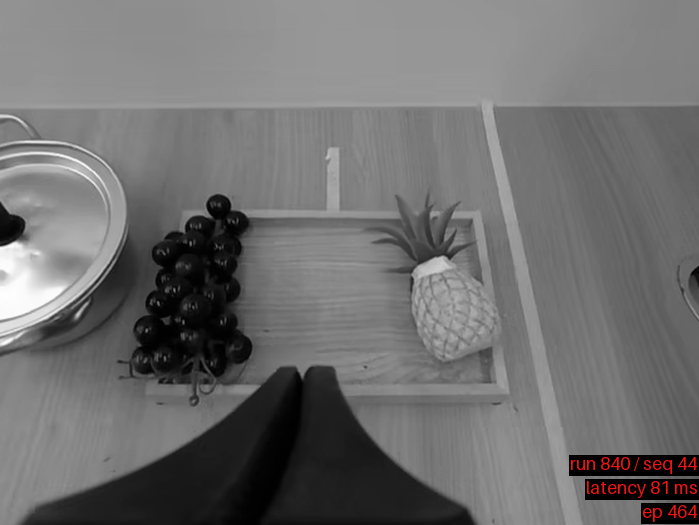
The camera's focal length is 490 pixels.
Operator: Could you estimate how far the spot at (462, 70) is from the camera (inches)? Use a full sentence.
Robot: From the lens, the spot at (462, 70) is about 18.8 inches away.
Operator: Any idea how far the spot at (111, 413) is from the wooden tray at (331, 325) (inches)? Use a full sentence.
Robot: From the spot at (111, 413) to the wooden tray at (331, 325) it is 7.0 inches.
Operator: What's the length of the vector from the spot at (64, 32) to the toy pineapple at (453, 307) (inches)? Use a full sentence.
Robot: A string stretched from the spot at (64, 32) to the toy pineapple at (453, 307) would measure 16.5 inches.
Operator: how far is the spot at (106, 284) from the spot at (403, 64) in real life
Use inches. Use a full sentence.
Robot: The distance from the spot at (403, 64) to the spot at (106, 284) is 13.1 inches.
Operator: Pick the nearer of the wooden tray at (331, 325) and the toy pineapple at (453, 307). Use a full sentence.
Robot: Comparing how far the wooden tray at (331, 325) and the toy pineapple at (453, 307) are from the camera, the nearer is the toy pineapple.
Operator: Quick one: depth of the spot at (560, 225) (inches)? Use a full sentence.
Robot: The spot at (560, 225) has a depth from the camera of 17.4 inches.
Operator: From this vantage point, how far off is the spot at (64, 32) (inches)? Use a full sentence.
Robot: The depth of the spot at (64, 32) is 17.2 inches.
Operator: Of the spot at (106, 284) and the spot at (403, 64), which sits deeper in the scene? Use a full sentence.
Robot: Of the spot at (106, 284) and the spot at (403, 64), the one with the larger depth is the spot at (403, 64).
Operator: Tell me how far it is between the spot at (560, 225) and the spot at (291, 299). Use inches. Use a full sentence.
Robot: The vector from the spot at (560, 225) to the spot at (291, 299) has a length of 10.0 inches.
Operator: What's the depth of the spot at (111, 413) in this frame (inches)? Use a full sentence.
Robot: Judging by eye, the spot at (111, 413) is 14.5 inches from the camera.
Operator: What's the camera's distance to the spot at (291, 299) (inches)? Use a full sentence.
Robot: The range from the camera to the spot at (291, 299) is 15.8 inches.
